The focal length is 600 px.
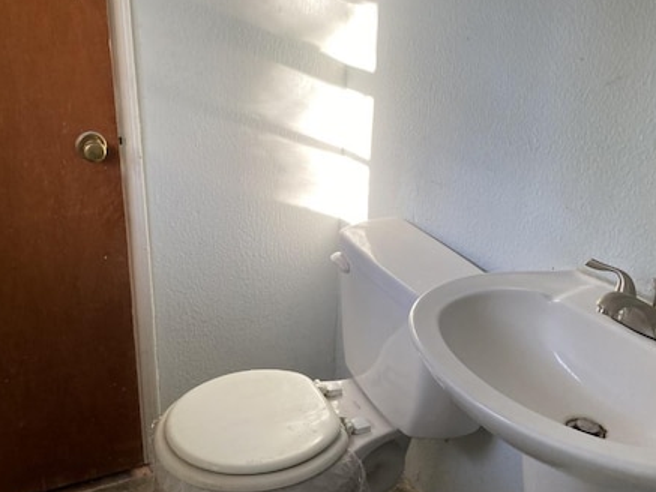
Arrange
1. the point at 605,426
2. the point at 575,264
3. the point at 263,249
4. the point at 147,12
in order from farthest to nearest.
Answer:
the point at 263,249 → the point at 147,12 → the point at 575,264 → the point at 605,426

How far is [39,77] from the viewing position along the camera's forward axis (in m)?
1.29

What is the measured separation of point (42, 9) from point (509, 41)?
3.20 feet

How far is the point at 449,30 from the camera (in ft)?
4.20

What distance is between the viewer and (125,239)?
4.94 ft

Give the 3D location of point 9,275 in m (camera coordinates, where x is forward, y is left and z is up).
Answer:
(1.41, 0.76, -0.07)

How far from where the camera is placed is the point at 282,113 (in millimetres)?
1574

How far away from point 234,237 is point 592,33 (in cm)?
99

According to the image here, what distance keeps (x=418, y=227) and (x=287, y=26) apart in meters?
0.61

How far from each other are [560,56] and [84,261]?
3.79 ft

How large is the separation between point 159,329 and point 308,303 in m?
0.44

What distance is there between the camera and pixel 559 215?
3.72ft

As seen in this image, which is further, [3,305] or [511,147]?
[3,305]

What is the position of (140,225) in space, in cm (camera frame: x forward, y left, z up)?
(150, 48, 5)

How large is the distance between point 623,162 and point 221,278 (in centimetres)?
104

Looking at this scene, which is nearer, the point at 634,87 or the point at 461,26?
the point at 634,87

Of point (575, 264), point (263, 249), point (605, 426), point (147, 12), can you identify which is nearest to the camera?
point (605, 426)

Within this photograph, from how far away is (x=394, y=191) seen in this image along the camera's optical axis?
1.54 meters

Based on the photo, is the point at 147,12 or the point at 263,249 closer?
the point at 147,12

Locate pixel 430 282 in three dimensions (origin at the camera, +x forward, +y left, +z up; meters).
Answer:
(1.23, -0.20, -0.07)

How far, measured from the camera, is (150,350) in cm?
164

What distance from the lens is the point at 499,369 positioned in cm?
102

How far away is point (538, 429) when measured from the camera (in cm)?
71
